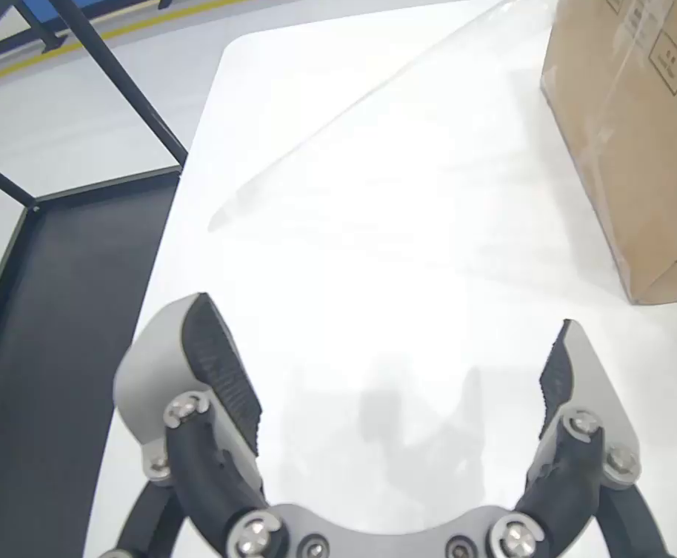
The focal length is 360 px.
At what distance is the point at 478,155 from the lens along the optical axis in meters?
0.292

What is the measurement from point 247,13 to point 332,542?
7.587 ft

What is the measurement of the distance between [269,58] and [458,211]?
31.4 centimetres

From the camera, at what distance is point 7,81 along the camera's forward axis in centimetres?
201.6

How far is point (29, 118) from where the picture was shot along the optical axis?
1.742 meters

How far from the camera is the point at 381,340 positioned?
0.232 meters

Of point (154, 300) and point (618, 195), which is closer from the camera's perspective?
point (618, 195)

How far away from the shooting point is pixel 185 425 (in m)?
0.078

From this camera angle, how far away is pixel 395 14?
1.385ft

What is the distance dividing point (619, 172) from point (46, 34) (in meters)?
2.860

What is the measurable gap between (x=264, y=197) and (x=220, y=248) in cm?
5.9

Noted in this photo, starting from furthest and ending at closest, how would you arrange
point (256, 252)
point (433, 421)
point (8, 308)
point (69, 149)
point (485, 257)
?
point (69, 149) → point (8, 308) → point (256, 252) → point (485, 257) → point (433, 421)

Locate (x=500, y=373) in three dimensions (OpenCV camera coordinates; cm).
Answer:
(9.9, 5.8, 20.2)

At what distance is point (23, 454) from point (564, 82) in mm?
726

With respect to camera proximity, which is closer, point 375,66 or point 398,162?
point 398,162

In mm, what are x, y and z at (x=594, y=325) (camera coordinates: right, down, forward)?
(162, 29, 202)

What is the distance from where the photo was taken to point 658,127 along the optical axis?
157 millimetres

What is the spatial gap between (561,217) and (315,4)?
2.013 m

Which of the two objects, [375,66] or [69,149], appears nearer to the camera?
[375,66]

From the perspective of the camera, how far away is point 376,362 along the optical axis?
0.225 meters

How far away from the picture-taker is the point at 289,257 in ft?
0.938

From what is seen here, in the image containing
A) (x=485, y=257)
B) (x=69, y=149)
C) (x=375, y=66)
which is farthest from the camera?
(x=69, y=149)

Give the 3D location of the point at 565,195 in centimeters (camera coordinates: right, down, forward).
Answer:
(17.3, -6.5, 25.3)
